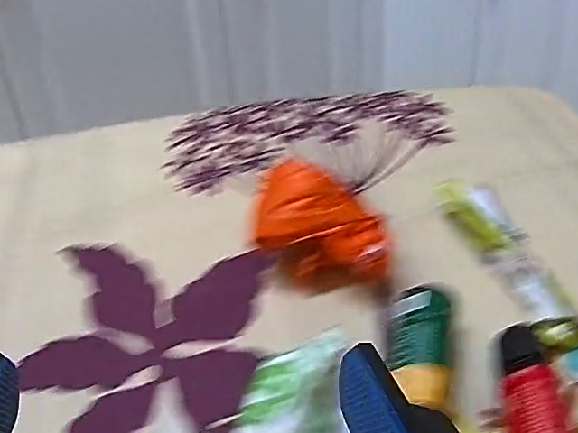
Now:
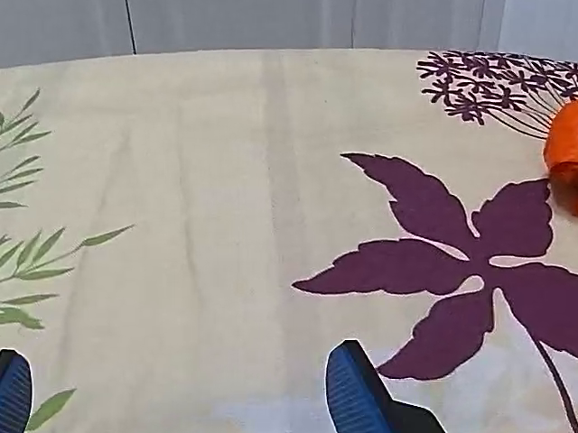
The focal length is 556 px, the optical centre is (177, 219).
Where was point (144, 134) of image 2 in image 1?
out of view
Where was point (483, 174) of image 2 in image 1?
[199, 251]
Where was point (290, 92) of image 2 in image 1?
[38, 186]
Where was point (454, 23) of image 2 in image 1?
[332, 43]
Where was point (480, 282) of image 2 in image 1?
[151, 375]
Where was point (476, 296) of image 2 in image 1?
[140, 390]
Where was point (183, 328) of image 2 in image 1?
out of view
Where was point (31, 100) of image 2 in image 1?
out of view
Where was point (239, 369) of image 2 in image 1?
out of view
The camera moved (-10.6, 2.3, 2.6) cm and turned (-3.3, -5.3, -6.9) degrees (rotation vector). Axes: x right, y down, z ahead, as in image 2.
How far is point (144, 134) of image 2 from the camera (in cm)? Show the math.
Same point in image 1: out of view, so can't triangulate
Depth ~ 27.0 cm
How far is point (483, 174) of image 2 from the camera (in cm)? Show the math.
Same point in image 1: (199, 251)
Lens distortion: too large to triangulate
Depth ~ 22.0 cm
